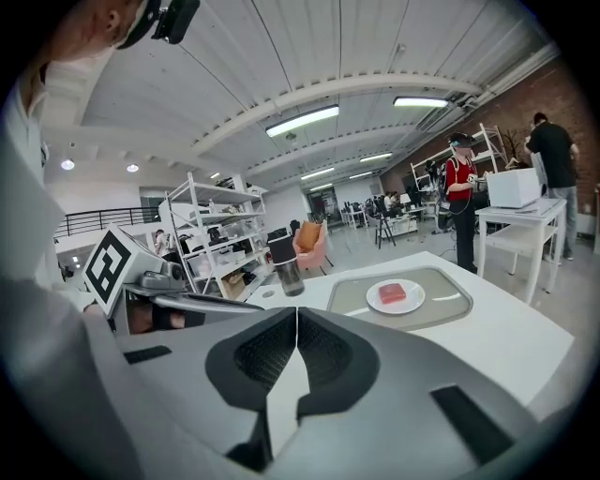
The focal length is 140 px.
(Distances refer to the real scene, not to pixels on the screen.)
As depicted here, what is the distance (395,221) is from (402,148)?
337.4cm

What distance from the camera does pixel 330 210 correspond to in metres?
5.265

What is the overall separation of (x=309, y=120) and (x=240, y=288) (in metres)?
2.860

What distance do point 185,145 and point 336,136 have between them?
3427 mm

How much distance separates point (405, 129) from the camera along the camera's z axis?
2766 millimetres

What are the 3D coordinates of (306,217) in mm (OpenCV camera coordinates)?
(269, -733, 5233)

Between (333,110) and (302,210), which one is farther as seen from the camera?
(302,210)

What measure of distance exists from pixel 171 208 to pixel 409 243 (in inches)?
166.93

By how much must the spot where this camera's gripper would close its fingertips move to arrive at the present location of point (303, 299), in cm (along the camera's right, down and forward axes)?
(2.3, 16.5, 36.7)

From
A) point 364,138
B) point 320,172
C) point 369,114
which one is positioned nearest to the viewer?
point 369,114

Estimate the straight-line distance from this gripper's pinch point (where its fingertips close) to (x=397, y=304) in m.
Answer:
0.343

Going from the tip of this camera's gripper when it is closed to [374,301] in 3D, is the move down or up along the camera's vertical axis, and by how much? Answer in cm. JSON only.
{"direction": "down", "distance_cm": 12.2}

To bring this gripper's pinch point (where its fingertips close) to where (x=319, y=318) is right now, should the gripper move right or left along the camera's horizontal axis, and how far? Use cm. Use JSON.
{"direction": "right", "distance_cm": 2.0}

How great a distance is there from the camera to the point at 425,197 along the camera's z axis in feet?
11.674

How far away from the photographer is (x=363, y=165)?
4.798m

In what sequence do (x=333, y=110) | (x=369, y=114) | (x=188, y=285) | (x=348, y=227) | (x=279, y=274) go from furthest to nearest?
(x=348, y=227), (x=188, y=285), (x=369, y=114), (x=333, y=110), (x=279, y=274)

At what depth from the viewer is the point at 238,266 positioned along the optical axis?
79.29 inches

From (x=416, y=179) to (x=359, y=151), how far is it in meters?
2.166

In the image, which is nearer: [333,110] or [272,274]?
[333,110]

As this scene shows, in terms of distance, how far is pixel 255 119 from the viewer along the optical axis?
1728 mm

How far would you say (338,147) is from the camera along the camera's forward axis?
151.43 inches

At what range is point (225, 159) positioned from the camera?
2.922m

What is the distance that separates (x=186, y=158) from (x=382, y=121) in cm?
435.3

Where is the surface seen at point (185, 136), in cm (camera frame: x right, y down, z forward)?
(-190.9, -170.3, 168.9)

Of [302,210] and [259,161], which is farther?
[302,210]

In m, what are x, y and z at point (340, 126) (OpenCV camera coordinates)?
(0.983, -2.618, 2.752)

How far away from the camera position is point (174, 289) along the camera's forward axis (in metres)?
0.137
